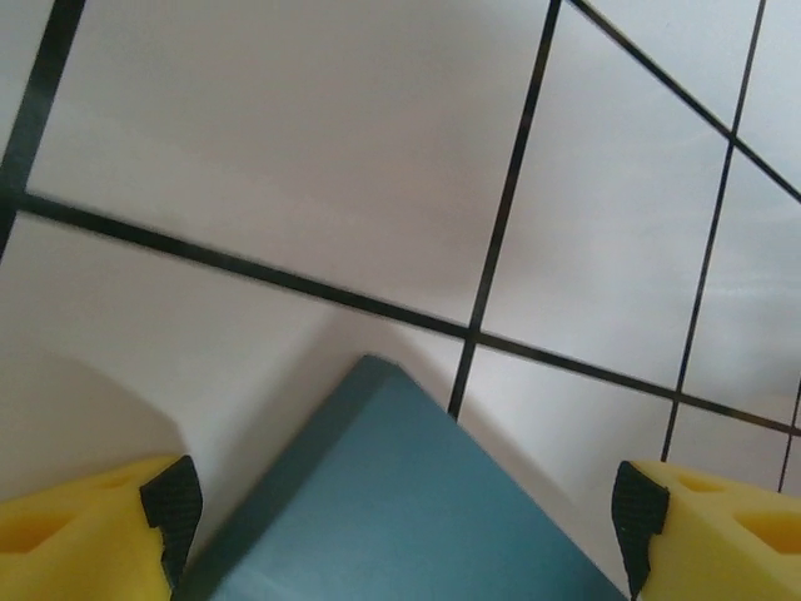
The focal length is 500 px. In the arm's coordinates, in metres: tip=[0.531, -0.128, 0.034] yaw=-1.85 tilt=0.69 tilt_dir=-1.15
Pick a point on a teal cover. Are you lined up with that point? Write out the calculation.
Teal cover: pixel (382, 506)
Spot straight below the gripper: (386, 472)
Gap right in the image: about -0.001 m
Gap up in the image: about -0.007 m
Image right, in the arm's axes = (cos(yaw), sin(yaw)) = (cos(-1.85), sin(-1.85)) = (-0.276, -0.961)
Image up, in the arm's axes = (-sin(yaw), cos(yaw)) = (0.961, -0.276)
Move = gap right * image right + gap up * image up = -0.001 * (-0.276, -0.961) + (-0.007) * (0.961, -0.276) = (-0.006, 0.003) m
Goal = tip + move = (0.531, -0.128) + (-0.006, 0.003) = (0.525, -0.125) m
Length of the move = sqrt((-0.006)^2 + 0.003^2) = 0.007 m
Lined up (within 0.02 m)? 0.007 < 0.02, so yes
